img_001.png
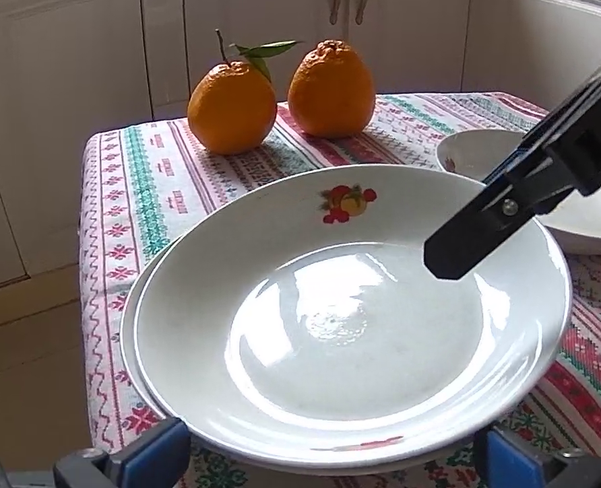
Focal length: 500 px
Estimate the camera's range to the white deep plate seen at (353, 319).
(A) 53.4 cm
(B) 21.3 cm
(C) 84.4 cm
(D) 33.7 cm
(B)
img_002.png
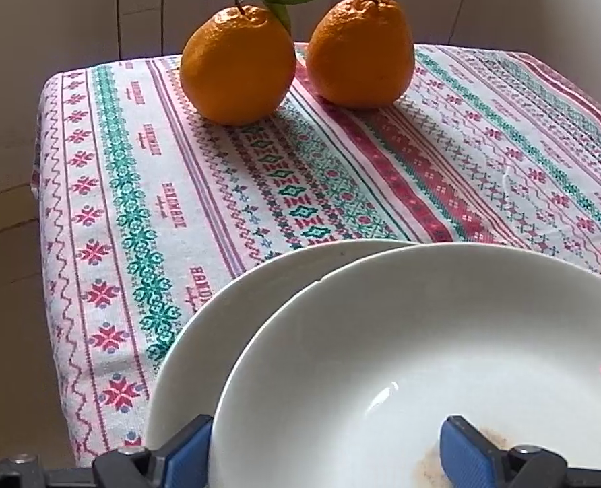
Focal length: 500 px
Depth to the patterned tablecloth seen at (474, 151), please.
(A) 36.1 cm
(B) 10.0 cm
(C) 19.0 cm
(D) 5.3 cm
(A)
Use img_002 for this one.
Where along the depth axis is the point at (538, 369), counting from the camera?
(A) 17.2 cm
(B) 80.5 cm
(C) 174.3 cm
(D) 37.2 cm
(A)
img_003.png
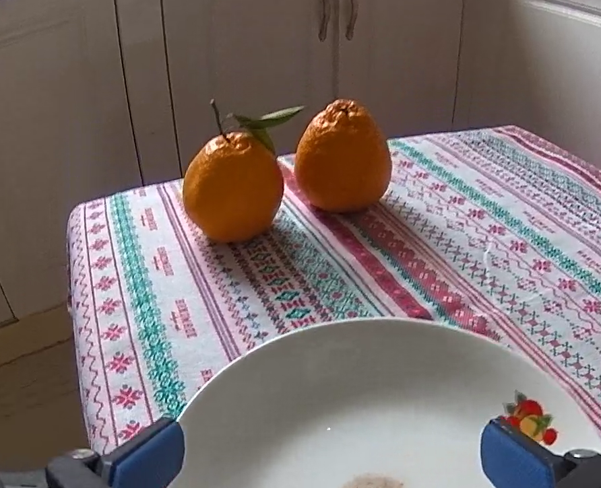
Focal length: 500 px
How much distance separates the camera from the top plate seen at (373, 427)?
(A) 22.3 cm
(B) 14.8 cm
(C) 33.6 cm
(A)
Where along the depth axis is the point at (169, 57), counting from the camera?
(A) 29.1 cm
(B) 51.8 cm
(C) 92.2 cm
(C)
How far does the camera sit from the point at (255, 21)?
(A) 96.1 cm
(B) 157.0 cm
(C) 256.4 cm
(A)
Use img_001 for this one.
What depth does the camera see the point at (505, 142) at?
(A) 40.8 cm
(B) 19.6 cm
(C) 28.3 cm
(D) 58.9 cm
(A)
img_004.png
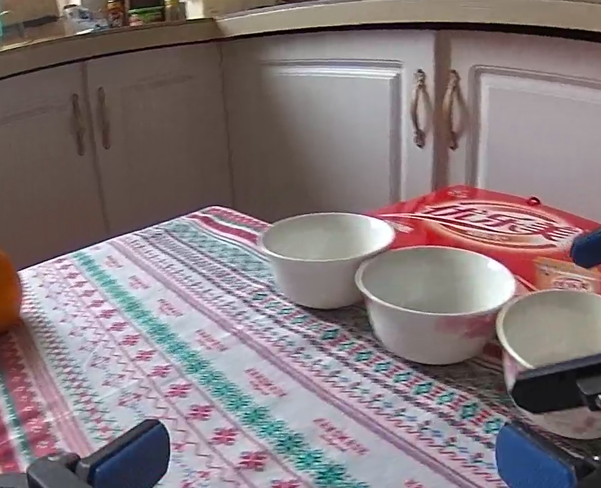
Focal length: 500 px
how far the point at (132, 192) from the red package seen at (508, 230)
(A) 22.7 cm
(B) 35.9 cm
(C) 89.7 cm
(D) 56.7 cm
(C)
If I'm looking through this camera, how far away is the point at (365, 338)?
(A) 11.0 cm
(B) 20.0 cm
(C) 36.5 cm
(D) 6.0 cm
(C)
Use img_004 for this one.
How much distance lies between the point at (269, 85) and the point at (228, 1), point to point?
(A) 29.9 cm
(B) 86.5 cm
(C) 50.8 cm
(A)
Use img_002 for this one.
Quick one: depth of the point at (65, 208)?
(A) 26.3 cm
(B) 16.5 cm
(A)
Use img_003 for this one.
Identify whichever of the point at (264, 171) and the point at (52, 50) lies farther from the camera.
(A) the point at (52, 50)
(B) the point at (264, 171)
(A)
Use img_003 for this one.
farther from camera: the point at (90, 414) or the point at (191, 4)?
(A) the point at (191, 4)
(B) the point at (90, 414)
(A)
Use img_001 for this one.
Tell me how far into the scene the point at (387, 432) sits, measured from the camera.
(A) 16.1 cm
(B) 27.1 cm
(A)
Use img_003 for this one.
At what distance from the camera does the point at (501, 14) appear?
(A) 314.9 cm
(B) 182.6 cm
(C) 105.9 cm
(C)
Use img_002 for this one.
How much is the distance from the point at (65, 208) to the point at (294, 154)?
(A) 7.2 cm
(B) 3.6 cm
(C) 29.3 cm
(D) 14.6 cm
(D)
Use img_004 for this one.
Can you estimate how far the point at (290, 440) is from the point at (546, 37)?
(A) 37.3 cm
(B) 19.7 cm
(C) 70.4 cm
(C)
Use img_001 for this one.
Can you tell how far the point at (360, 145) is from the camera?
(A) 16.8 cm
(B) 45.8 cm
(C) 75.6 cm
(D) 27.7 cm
(B)
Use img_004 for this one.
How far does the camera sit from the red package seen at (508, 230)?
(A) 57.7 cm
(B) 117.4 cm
(A)
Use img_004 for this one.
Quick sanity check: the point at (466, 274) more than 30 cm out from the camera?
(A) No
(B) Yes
(B)
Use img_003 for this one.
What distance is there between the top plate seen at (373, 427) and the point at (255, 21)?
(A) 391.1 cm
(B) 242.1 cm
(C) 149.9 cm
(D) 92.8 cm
(D)
